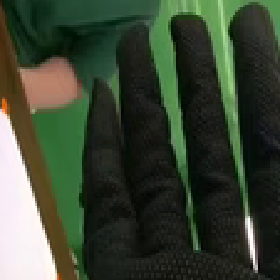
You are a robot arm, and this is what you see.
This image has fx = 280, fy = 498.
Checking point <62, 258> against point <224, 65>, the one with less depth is point <62, 258>.
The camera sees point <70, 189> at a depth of 145.1 cm.
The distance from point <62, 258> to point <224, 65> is 114.8 cm.
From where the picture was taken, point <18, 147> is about 40.2 cm away.
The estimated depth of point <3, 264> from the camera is 32.8 cm.
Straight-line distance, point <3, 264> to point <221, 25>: 127.1 cm.
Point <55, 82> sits 78.5 cm from the camera.
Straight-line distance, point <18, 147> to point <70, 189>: 107.1 cm.
